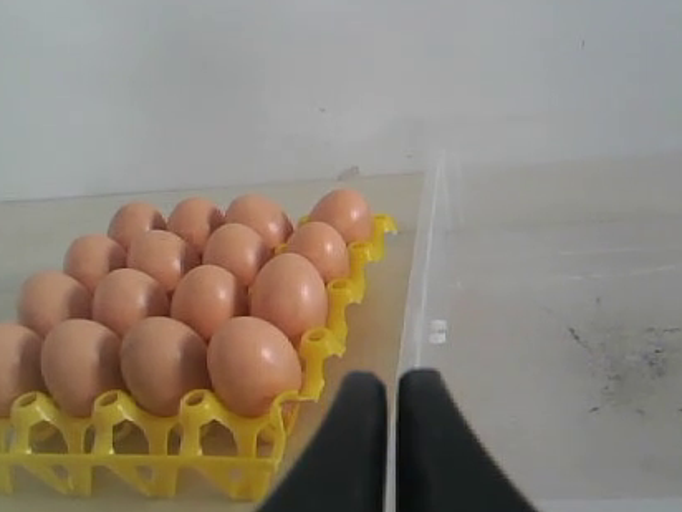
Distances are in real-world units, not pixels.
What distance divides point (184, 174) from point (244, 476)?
0.422 metres

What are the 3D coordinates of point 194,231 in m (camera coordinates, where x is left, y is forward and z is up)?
(0.098, 0.556, 0.017)

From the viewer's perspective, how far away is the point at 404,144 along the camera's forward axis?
698 mm

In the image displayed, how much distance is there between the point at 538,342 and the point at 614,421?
77 millimetres

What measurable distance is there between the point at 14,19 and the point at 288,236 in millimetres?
361

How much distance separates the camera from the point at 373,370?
47.8 cm

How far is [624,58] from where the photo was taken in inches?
24.08

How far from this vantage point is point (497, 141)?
675mm

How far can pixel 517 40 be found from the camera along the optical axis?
62.4cm

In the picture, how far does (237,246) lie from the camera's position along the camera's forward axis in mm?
503

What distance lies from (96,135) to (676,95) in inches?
20.17

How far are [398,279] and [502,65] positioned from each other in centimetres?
20.6

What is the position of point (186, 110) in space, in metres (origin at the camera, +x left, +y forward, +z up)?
(0.138, 0.736, 0.131)

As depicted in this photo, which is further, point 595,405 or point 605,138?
point 605,138

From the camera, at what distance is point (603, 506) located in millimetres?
295

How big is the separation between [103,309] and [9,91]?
0.384 meters

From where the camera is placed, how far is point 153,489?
42.4 centimetres

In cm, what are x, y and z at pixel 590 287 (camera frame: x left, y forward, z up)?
(-15.6, 50.4, -2.0)

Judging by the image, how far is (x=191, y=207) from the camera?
1.865 ft

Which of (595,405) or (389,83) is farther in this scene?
(389,83)

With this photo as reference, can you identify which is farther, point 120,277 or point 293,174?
point 293,174
